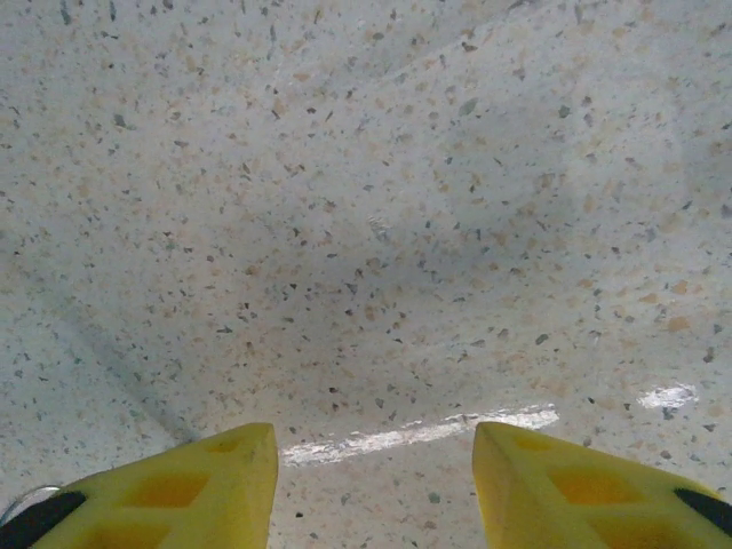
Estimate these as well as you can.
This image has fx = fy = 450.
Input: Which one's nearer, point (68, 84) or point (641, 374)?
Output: Point (641, 374) sits closer.
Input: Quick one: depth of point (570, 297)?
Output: Somewhere near 107 millimeters.
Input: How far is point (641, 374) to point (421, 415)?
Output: That's roughly 57 millimeters.
